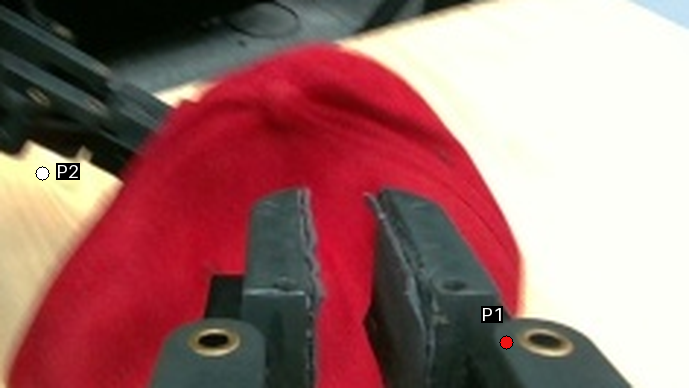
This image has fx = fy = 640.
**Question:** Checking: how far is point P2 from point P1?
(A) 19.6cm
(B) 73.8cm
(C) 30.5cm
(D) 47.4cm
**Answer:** C

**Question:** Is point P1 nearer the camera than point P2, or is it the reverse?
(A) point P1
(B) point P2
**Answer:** A

